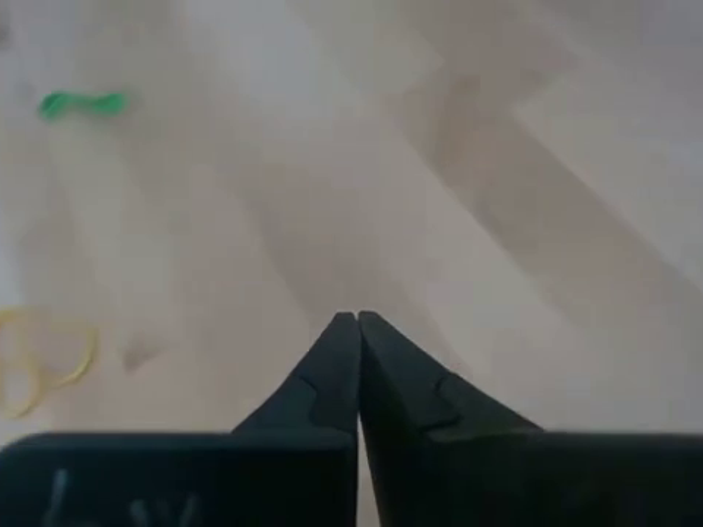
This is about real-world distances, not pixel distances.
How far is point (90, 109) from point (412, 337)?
27.3 cm
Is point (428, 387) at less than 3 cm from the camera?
no
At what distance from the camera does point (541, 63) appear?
25.4 cm
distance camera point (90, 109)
31.6 cm
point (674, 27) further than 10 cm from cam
yes
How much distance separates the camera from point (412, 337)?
21.3 cm
